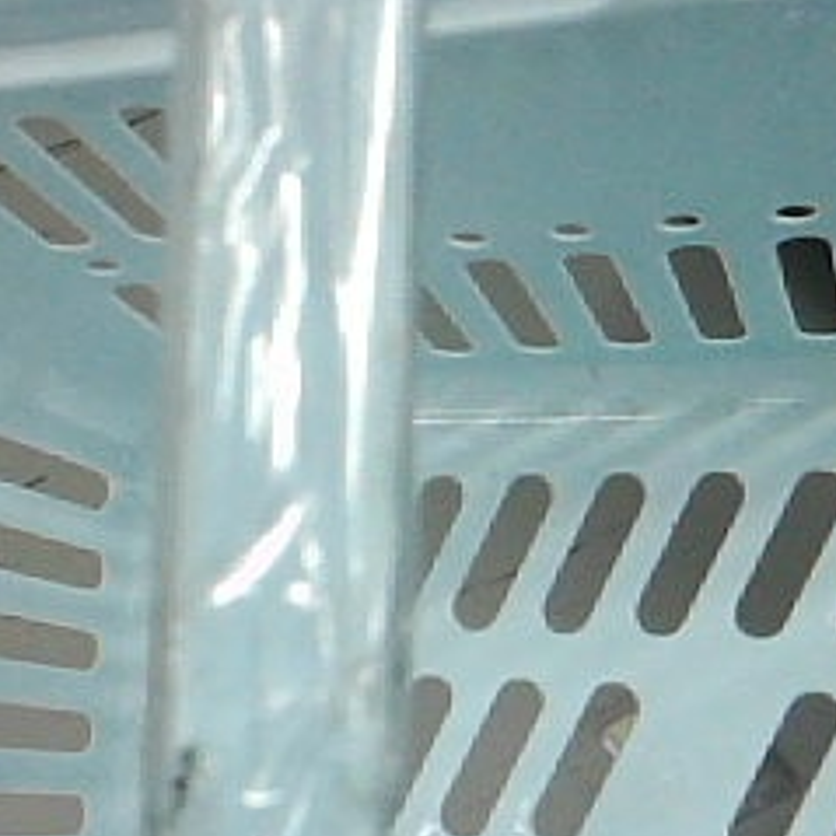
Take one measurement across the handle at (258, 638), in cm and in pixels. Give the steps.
Actual size ≈ 1.3 cm
Edges: (156, 634), (398, 645)
Apparent size = √((398 - 156)² + (645 - 634)²) = 242 px
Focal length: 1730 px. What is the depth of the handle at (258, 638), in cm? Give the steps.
Distance = focal length × actual size / apparent size = 1730 × 1.3 / 242 = 9.3 cm
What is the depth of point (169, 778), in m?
0.09
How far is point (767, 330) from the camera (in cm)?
31.0
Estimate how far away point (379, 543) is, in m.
0.09
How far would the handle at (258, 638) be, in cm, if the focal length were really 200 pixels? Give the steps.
Distance = focal length × actual size / apparent size = 200 × 1.3 / 242 = 1.1 cm
